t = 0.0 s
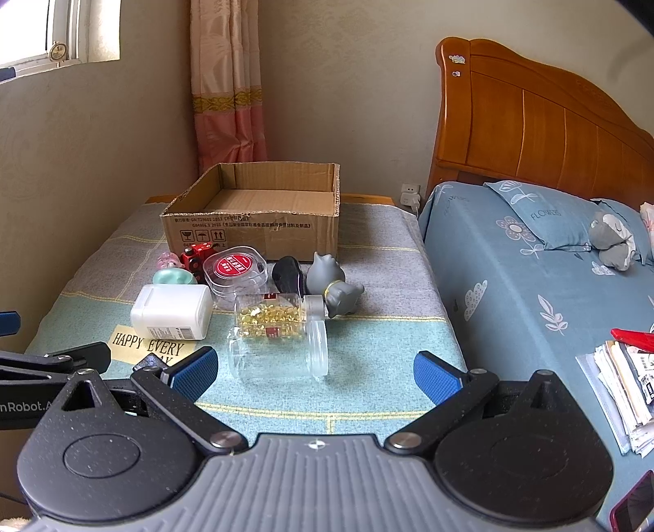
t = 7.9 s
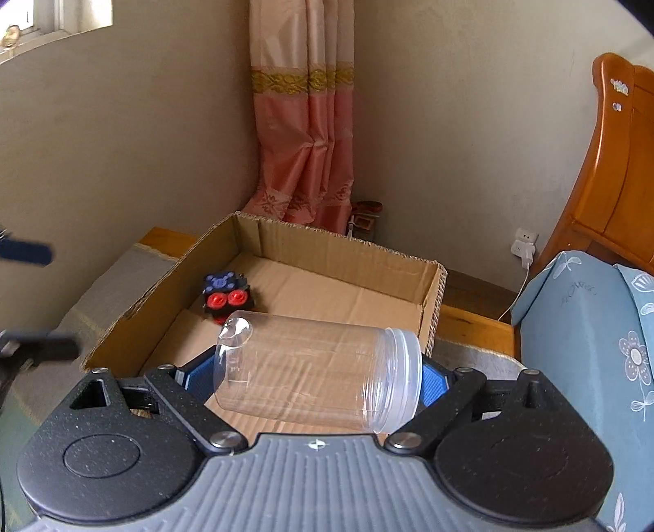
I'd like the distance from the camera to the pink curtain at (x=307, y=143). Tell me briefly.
Around 67 cm.
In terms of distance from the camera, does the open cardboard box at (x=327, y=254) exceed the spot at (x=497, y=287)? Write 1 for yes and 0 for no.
0
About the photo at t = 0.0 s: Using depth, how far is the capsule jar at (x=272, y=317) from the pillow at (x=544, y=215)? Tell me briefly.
About 94 cm apart.
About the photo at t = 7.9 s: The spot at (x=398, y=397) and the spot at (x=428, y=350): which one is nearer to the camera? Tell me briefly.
Closer: the spot at (x=398, y=397)
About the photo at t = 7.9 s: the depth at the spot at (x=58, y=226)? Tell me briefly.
I'd estimate 33 cm.
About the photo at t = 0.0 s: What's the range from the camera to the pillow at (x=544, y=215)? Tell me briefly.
It's roughly 76 cm from the lens.
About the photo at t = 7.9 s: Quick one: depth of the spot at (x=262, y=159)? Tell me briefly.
The spot at (x=262, y=159) sits about 79 cm away.
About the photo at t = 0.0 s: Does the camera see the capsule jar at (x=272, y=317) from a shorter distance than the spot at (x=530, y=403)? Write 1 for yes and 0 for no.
0
